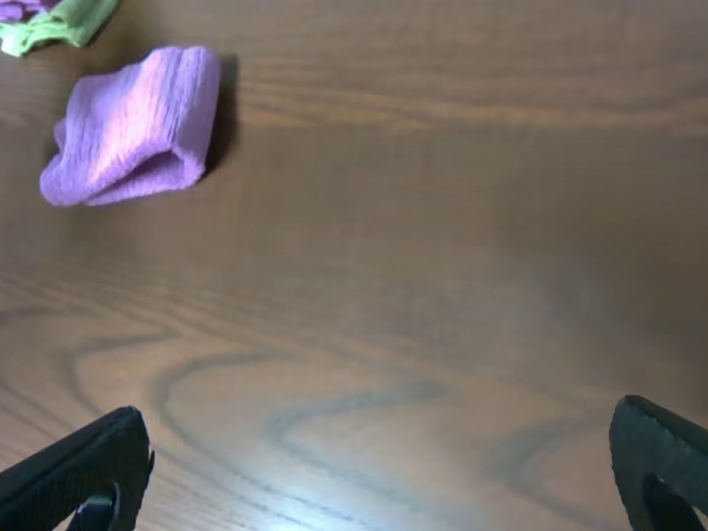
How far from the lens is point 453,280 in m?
0.298

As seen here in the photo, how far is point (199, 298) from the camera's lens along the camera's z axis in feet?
1.173

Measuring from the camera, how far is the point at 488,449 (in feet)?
0.850

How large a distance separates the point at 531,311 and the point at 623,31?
0.210 m

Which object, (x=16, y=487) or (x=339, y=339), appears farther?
(x=339, y=339)

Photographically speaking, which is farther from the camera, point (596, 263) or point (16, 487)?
point (596, 263)

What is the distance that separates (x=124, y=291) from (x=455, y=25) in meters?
0.335

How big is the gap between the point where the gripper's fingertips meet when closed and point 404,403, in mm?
195

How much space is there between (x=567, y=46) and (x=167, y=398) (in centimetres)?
37.4

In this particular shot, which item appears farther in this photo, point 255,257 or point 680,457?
point 255,257

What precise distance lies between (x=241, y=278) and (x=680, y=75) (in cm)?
32.3

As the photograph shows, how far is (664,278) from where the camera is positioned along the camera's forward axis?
25.9 cm

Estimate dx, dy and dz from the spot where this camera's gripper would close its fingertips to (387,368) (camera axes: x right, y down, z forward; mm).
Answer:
(18, 28, 198)

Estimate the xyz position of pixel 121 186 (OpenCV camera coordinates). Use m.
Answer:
(-0.197, -0.067, 0.410)

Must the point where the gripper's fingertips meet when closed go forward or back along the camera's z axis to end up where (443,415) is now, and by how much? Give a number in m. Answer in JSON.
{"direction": "forward", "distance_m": 0.178}

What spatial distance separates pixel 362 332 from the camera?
306 millimetres

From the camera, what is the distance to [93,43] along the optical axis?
1.724 ft

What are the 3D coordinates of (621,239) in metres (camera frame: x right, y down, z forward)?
(0.156, -0.015, 0.273)

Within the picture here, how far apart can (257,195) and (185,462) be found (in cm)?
19.6

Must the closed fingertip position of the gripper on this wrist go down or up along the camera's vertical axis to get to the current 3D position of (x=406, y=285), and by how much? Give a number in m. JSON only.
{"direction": "up", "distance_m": 0.022}

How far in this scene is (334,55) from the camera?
400mm

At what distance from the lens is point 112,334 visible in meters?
0.373

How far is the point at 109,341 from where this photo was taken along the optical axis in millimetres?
372

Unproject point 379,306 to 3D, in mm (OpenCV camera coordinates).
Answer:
(17, 26, 309)

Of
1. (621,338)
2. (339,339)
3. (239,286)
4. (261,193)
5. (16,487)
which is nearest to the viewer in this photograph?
(16,487)

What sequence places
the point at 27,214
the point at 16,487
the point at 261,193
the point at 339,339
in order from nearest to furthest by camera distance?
the point at 16,487
the point at 339,339
the point at 261,193
the point at 27,214

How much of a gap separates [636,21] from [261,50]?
30.0 centimetres
